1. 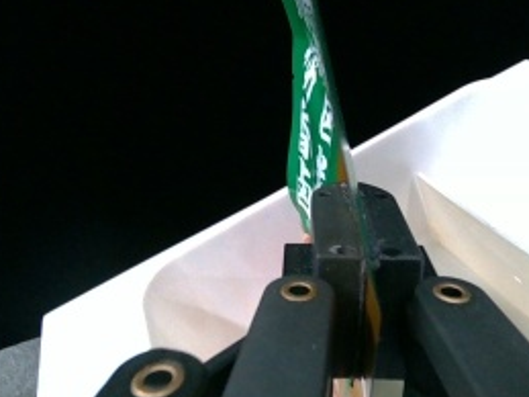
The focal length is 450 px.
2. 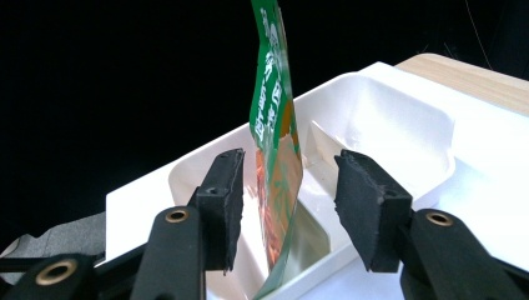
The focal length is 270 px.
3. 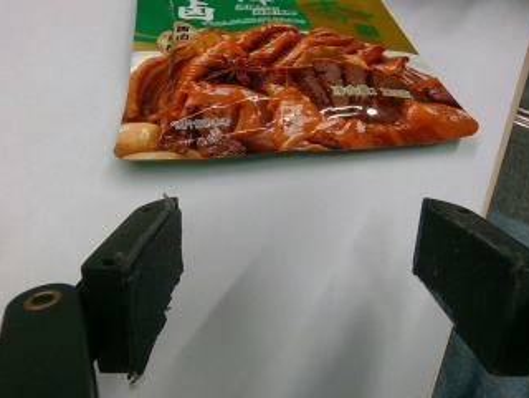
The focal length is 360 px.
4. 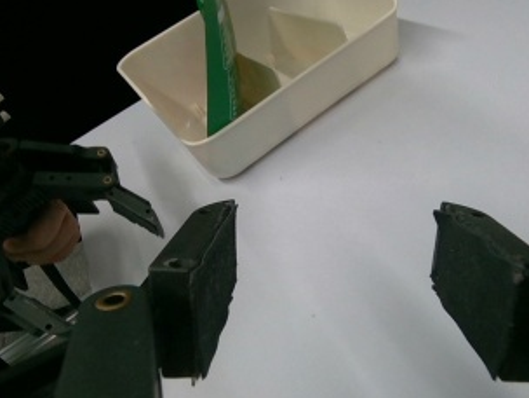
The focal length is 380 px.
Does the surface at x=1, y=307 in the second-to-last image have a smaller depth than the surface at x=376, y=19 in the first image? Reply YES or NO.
YES.
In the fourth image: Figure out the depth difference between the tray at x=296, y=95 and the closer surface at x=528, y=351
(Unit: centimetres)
24.1 centimetres.
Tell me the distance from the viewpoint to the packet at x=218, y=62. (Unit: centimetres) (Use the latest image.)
25.6 centimetres.
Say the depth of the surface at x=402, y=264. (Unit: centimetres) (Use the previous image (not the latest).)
13.7 centimetres.
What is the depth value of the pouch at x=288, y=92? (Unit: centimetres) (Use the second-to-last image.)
17.3 centimetres.
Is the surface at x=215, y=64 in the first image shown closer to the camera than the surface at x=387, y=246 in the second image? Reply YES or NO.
NO.
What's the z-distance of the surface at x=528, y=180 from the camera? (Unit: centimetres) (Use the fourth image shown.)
21.3 centimetres.
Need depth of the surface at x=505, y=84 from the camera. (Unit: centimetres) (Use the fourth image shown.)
27.4 centimetres.
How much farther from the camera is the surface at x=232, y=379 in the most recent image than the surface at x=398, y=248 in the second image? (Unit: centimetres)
14.4 centimetres.
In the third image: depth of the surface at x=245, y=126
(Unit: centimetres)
16.1 centimetres.
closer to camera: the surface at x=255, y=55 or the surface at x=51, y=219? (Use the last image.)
The surface at x=51, y=219.
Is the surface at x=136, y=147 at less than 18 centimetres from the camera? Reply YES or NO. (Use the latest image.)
NO.
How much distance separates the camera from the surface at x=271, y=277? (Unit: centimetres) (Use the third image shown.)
13.2 centimetres.
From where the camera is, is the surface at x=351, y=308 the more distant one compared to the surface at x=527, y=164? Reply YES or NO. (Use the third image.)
NO.
